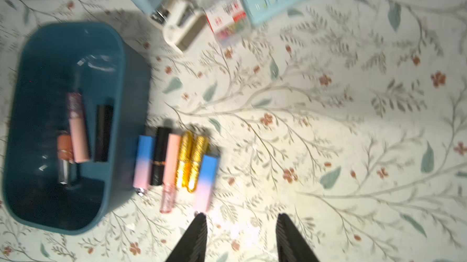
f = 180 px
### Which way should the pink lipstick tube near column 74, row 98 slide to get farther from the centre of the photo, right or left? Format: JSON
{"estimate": "left"}

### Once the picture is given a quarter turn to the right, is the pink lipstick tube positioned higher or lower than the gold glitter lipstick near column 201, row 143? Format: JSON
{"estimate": "higher"}

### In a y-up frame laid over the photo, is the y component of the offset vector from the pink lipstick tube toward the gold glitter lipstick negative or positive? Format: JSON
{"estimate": "negative"}

